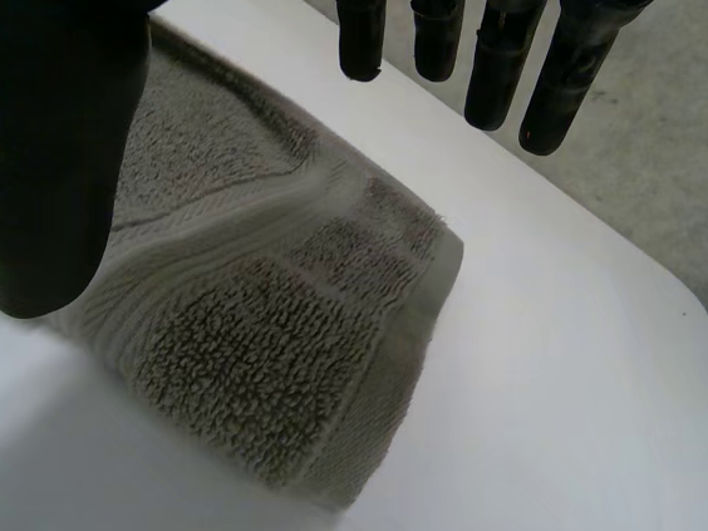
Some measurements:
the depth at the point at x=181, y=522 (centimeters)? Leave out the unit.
12.4

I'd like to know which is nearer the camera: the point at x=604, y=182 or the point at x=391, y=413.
point at x=391, y=413

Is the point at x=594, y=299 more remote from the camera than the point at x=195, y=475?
yes

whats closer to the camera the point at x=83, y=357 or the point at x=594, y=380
point at x=83, y=357

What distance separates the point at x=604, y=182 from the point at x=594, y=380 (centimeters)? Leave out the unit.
37.5

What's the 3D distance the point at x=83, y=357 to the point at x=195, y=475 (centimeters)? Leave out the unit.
4.6

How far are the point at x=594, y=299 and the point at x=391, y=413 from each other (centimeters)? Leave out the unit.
26.3

